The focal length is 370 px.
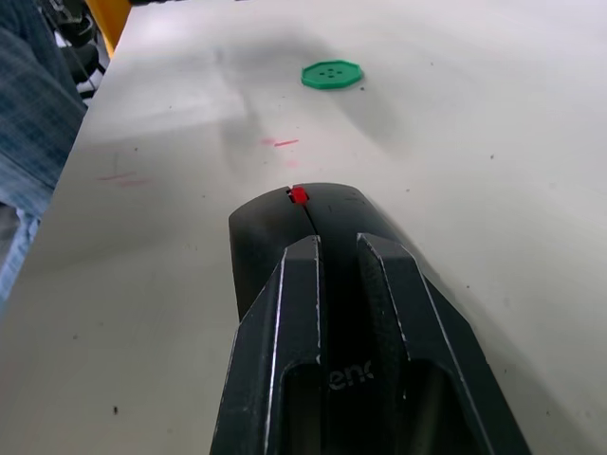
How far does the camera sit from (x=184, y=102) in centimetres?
23.3

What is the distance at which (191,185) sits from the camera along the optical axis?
0.172 m

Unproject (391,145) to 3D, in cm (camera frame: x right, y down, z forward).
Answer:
(4.3, -3.8, 18.2)

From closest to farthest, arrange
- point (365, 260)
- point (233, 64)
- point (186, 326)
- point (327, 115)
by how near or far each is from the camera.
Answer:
1. point (365, 260)
2. point (186, 326)
3. point (327, 115)
4. point (233, 64)

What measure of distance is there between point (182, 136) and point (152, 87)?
0.077 m

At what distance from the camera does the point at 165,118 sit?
0.222 m

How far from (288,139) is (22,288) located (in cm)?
13.1

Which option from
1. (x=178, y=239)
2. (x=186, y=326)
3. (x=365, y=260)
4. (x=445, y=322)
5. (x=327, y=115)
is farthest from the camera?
(x=327, y=115)

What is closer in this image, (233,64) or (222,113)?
(222,113)

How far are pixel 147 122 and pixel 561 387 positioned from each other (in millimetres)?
226

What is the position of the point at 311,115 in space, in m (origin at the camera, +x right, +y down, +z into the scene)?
(0.004, -0.061, 0.211)

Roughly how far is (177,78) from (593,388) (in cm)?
27.7

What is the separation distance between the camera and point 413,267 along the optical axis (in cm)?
7.3

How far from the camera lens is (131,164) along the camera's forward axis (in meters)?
0.189

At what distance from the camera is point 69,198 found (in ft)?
0.568

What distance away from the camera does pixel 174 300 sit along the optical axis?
123mm

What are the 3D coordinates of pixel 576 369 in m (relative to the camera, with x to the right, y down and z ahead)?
(0.071, 0.038, 0.096)

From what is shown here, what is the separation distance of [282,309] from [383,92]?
0.192 m

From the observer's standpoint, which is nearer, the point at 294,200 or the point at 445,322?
the point at 445,322

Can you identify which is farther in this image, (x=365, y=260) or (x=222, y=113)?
(x=222, y=113)

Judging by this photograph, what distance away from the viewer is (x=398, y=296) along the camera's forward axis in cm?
6.7

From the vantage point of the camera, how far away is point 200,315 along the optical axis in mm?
118

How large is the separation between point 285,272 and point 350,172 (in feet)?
0.344
